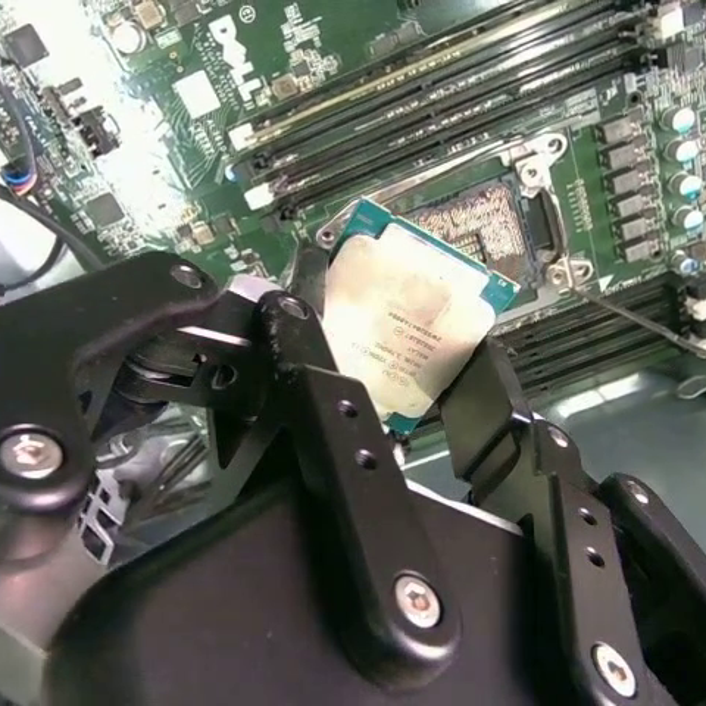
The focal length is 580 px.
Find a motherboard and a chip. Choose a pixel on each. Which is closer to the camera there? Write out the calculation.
Motherboard: pixel (619, 150), depth ~ 22.0 cm
Chip: pixel (25, 47), depth ~ 19.7 cm
Compare the depths: 19.7 < 22.0
Closer: chip
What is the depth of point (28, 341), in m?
0.074
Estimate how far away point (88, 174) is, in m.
0.219
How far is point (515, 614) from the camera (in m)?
0.077
